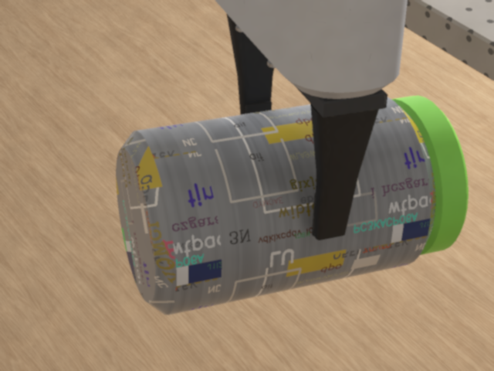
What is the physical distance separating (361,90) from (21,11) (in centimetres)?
230.3

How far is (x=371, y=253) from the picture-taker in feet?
1.27

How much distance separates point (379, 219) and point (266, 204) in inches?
1.85

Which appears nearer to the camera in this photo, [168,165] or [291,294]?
[168,165]

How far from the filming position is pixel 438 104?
219.3cm

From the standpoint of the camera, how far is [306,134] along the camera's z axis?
0.38 metres

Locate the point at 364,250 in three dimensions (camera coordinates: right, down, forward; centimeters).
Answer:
(4.6, 2.5, 38.5)

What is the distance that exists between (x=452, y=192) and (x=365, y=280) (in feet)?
4.63

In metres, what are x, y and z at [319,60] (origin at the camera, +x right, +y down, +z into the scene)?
(0.023, -0.040, 0.315)

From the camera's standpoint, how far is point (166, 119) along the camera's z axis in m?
2.15

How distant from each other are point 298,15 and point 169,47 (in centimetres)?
208.9

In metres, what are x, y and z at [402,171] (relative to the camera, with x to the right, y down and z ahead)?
(0.060, -0.005, 0.381)

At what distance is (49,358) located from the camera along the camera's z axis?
1.65 metres

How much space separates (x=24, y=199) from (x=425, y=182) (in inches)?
65.06

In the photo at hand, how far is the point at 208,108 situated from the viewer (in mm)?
2184

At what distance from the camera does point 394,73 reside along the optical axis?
32.7 centimetres

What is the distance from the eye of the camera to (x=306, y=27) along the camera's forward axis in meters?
0.31

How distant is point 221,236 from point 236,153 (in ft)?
0.11

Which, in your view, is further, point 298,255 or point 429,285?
point 429,285

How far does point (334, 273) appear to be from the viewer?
391 mm
